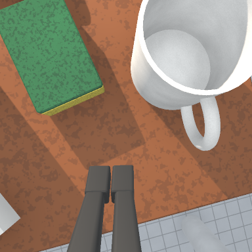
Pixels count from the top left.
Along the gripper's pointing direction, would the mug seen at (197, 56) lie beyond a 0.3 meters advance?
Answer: No
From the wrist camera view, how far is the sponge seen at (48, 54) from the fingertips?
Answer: 13.1 centimeters
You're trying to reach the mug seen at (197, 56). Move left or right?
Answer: Right
